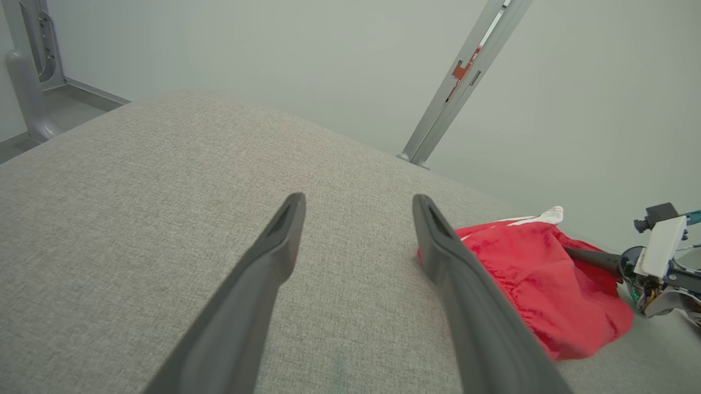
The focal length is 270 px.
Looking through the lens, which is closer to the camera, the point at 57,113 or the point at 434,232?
the point at 434,232

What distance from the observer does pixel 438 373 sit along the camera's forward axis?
0.182m

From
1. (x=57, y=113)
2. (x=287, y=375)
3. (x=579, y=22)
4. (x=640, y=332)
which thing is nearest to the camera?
(x=287, y=375)

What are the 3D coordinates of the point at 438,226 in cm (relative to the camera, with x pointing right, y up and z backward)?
(3.0, -1.3, -9.0)

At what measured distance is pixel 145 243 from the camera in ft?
0.590

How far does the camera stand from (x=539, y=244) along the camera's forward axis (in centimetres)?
26.9

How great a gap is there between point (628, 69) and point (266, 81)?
832 millimetres

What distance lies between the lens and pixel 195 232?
7.78 inches

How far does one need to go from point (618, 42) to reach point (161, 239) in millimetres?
855

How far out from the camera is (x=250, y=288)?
6.7cm

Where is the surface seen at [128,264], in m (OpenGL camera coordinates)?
(-0.141, -0.049, -0.166)

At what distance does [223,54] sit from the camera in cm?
64.7

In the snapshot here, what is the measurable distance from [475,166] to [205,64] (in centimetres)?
75.8

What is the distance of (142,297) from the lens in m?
0.155

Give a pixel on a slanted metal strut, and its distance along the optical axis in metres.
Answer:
(465,82), 0.620 metres

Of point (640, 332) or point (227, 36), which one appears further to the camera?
point (227, 36)

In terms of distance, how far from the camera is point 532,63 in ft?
1.900

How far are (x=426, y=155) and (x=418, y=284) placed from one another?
1.835ft
